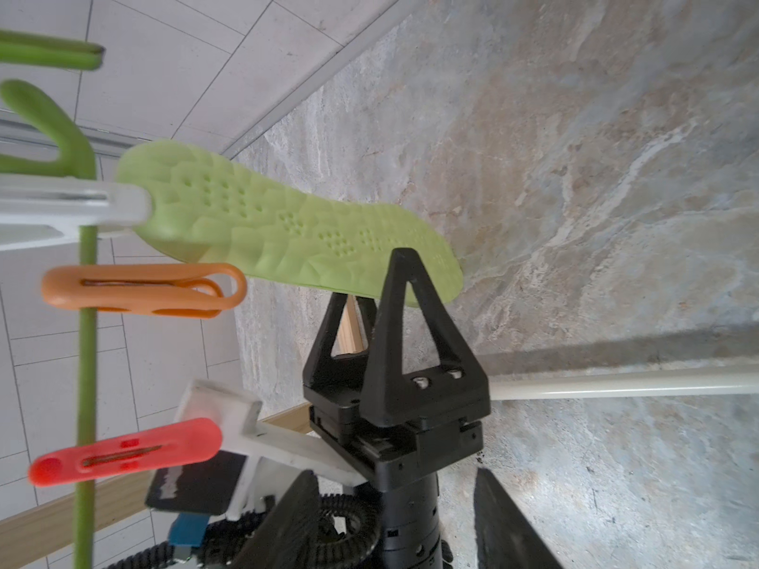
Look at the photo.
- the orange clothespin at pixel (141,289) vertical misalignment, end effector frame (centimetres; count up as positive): 4
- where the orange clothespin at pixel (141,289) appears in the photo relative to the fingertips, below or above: above
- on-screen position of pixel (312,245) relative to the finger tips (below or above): above
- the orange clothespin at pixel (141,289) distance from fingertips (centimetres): 11
